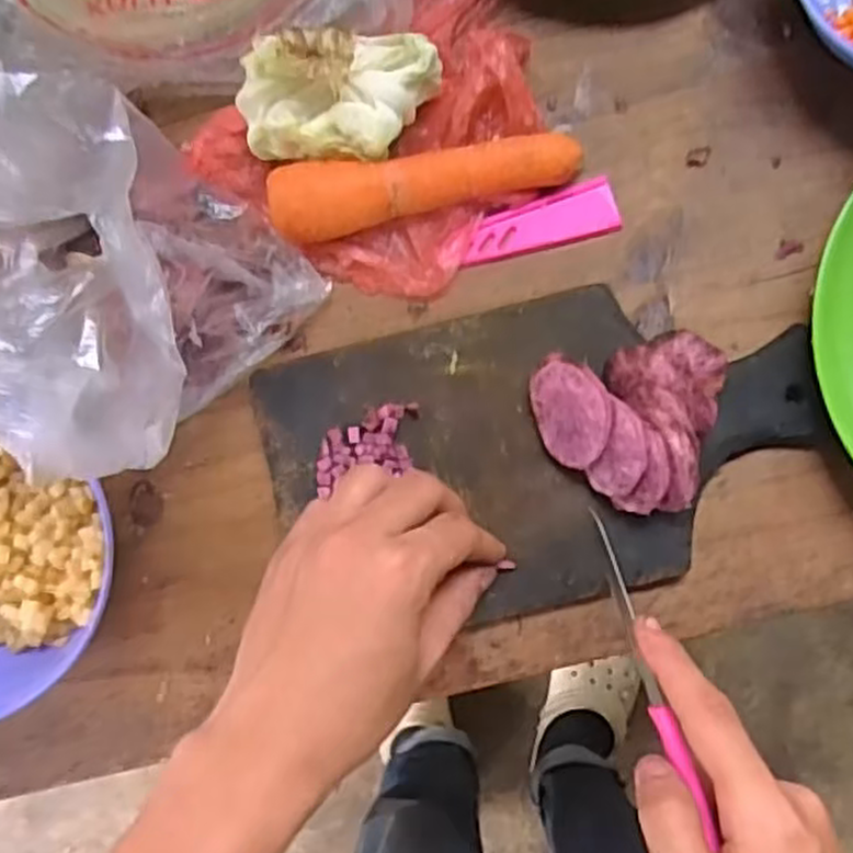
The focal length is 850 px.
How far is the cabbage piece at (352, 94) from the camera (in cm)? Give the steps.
Opposite edges: (237, 93), (438, 91)
Actual size ≈ 9.0 cm
Size in pixels = √((438 - 237)² + (93 - 91)²) = 201 px
Distance = focal length × actual size / size in pixels = 850 × 9.0 / 201 = 38.1 cm
